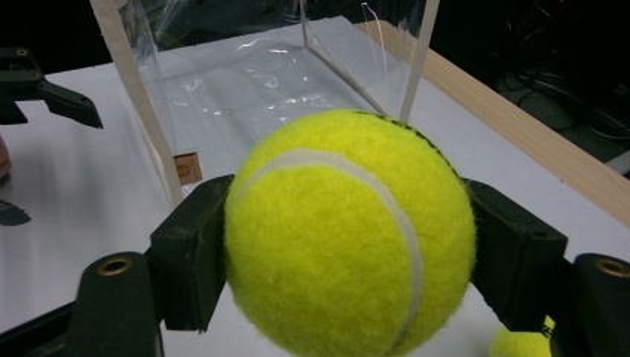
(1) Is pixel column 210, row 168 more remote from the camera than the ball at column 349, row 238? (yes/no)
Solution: Yes.
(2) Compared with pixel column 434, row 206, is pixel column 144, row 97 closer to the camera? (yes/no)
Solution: No.
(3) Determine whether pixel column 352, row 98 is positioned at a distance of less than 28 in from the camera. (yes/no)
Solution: Yes.
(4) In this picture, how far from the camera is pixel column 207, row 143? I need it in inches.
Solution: 12.9
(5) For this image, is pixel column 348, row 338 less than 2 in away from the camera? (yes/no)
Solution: No.
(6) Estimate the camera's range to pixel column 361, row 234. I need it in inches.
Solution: 2.5
